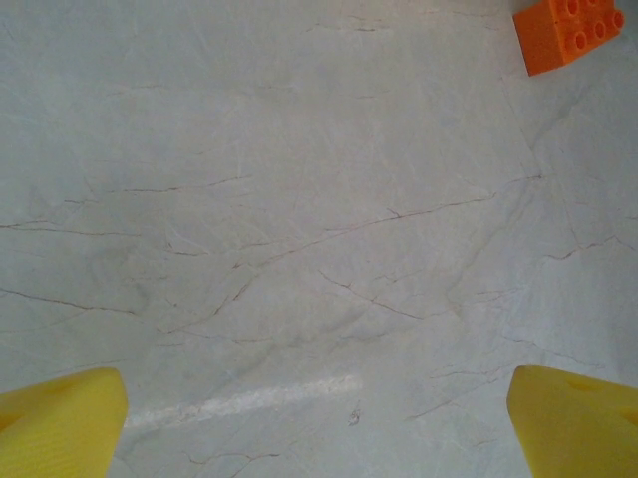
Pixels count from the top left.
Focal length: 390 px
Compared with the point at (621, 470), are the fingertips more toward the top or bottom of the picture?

top

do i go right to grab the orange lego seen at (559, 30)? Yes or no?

yes

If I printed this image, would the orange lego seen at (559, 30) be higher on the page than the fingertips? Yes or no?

yes

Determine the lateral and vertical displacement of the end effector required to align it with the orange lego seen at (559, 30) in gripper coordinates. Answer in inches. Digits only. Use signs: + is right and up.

(4.6, 3.2)

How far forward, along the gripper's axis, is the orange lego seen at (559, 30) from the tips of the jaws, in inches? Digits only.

5.5

